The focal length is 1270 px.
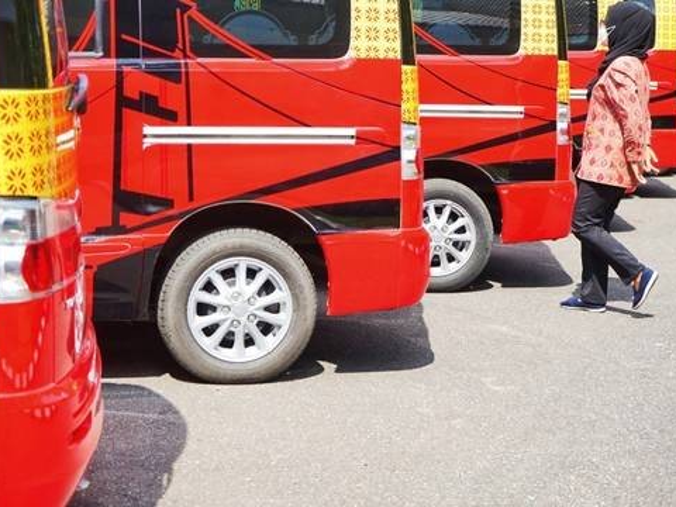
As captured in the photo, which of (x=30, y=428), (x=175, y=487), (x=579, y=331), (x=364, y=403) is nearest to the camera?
(x=30, y=428)

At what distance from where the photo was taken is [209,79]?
568 cm

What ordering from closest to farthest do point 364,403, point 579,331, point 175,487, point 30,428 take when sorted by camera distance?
point 30,428 → point 175,487 → point 364,403 → point 579,331

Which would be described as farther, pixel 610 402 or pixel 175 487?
pixel 610 402

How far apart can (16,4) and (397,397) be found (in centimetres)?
316

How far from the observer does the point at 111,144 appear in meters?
5.58

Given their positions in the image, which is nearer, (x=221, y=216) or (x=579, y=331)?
(x=221, y=216)

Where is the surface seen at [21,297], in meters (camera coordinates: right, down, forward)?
(-0.82, 0.11, 3.27)

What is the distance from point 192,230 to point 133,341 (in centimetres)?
121

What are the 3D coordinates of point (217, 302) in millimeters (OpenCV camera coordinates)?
(-553, 223, 5826)

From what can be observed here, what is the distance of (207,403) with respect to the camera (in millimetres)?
5693

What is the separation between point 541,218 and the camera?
8.42 meters

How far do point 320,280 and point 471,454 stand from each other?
5.41 ft

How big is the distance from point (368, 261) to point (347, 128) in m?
0.63

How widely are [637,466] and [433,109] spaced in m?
3.67

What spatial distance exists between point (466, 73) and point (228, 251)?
9.94 feet

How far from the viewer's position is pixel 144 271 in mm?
5748

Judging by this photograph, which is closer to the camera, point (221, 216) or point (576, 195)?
point (221, 216)

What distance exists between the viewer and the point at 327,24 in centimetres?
587

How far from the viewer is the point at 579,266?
9758 millimetres

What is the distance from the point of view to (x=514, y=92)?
8.31m

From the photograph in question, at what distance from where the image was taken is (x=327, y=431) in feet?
17.5

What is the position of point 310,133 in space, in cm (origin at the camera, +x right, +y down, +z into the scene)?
(-13, -55, 582)
